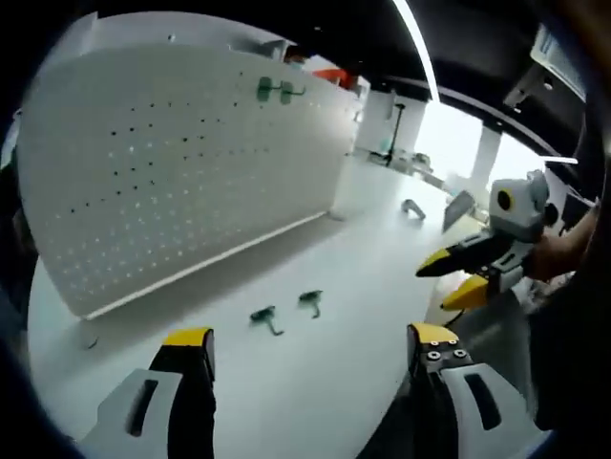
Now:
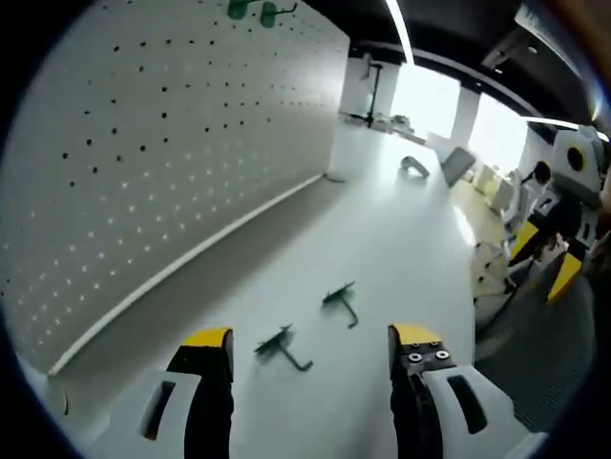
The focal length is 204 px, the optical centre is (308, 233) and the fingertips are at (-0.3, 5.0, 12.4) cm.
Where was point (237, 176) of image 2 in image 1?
[240, 209]
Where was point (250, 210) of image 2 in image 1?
[252, 238]
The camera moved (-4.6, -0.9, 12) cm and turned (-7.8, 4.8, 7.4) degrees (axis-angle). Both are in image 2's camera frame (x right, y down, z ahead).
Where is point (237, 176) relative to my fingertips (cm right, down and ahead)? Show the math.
Same point in image 1: (240, 209)
Lens distortion: too large to triangulate
Estimated depth ≈ 25.6 cm
Right of the camera ≈ -9.6 cm
Down from the camera ≈ -7.7 cm
From the fingertips = (right, down, depth) - fingertips = (-9.6, -7.7, 25.6) - (-0.3, 5.0, 12.4) = (-9.3, -12.7, 13.2) cm
Would closing now pinch that exact spot? no
